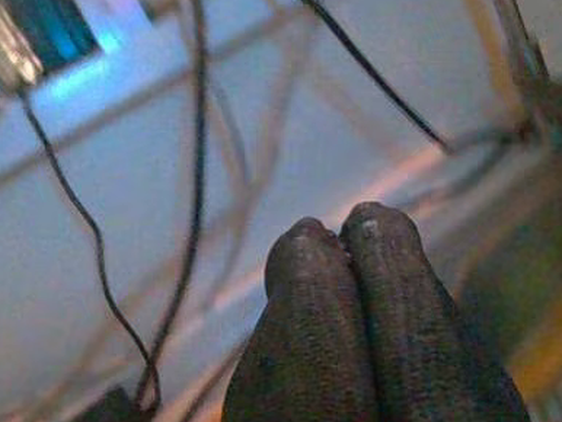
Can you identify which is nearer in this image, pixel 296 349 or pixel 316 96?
pixel 296 349

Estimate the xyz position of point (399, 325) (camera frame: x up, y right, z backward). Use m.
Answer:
(-0.013, 0.014, -0.068)

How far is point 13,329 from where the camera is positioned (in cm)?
40.2

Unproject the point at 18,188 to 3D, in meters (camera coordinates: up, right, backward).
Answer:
(0.014, -0.170, -0.386)

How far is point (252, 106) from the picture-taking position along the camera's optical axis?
43.8cm

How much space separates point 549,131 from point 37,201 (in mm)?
409

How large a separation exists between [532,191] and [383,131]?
0.415ft

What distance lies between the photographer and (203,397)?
0.42 metres

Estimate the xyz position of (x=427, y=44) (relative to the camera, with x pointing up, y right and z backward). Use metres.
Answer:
(0.140, 0.123, -0.492)

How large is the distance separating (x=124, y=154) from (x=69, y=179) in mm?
39

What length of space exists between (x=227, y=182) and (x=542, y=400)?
11.15 inches

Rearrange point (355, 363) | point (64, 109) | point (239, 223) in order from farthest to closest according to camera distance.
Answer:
point (239, 223) → point (64, 109) → point (355, 363)

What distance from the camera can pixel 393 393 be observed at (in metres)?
0.06

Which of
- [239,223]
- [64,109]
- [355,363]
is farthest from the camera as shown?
[239,223]

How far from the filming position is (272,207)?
18.19 inches

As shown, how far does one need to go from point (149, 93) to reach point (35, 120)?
0.245ft

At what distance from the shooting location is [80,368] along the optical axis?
423mm

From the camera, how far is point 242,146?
1.441 ft

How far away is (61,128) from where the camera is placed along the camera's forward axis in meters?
0.39

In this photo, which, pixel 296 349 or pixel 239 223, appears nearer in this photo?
pixel 296 349

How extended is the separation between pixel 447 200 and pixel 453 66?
0.382ft

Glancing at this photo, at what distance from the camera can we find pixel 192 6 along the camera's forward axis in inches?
15.65
